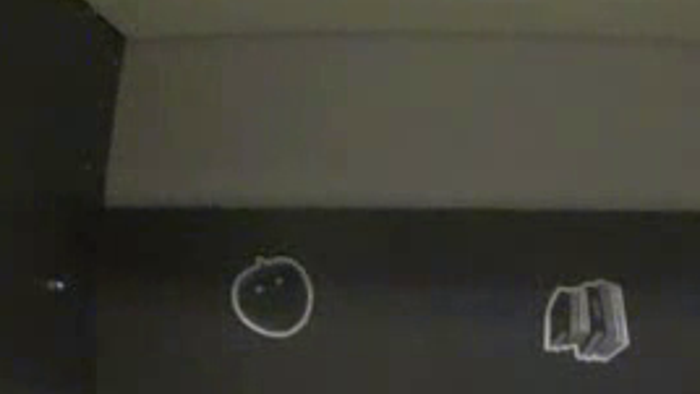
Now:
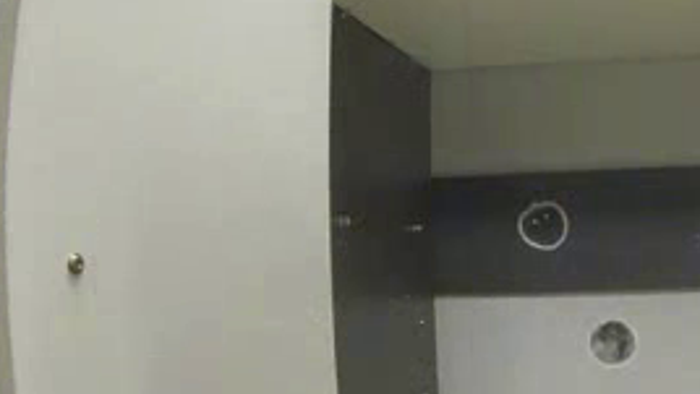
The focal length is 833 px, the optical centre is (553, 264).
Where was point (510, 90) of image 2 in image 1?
[246, 75]
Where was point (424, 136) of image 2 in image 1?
[96, 143]
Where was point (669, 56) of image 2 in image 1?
[502, 29]
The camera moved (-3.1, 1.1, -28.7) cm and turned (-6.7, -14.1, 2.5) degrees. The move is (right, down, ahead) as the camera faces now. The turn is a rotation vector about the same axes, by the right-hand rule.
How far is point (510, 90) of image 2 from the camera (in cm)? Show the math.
In image 1: (246, 75)
Lens distortion: too large to triangulate
Estimated depth ≈ 71.4 cm
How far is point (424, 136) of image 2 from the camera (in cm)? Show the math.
In image 1: (96, 143)
Lens distortion: too large to triangulate
Estimated depth ≈ 70.3 cm
